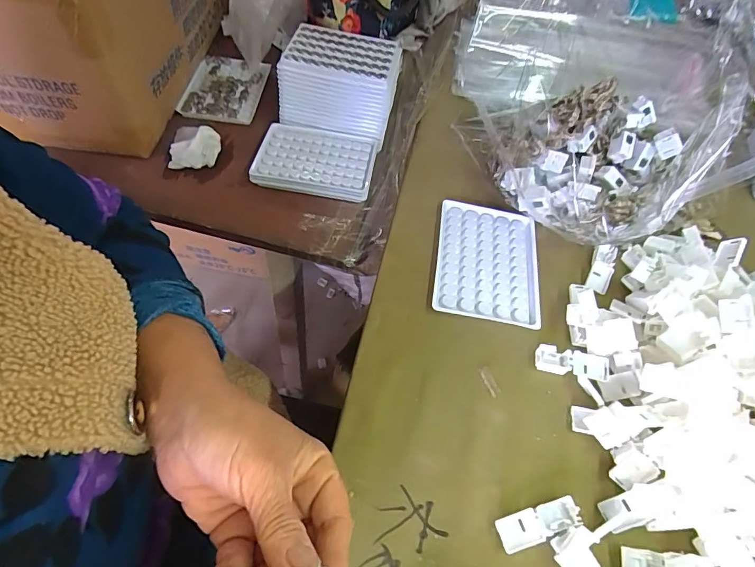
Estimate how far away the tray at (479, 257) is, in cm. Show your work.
Edge pixels: (486, 207), (486, 320)
Actual span ≈ 10.5 cm
Span in the image = 320 − 207 = 113 px
Focal length ≈ 430 px
Distance = focal length × actual span / span in the image = 430 × 10.5 / 113 = 40.0 cm
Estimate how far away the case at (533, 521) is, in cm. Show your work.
Edge pixels: (499, 538), (579, 508)
Actual span ≈ 5.6 cm
Span in the image = √((579 − 499)² + (538 − 508)²) = 85 px
Distance = focal length × actual span / span in the image = 430 × 5.6 / 85 = 28.3 cm
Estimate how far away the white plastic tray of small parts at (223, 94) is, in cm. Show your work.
Edge pixels: (176, 110), (271, 65)
Actual span ≈ 13.6 cm
Span in the image = √((271 − 176)² + (110 − 65)²) = 105 px
Distance = focal length × actual span / span in the image = 430 × 13.6 / 105 = 55.7 cm
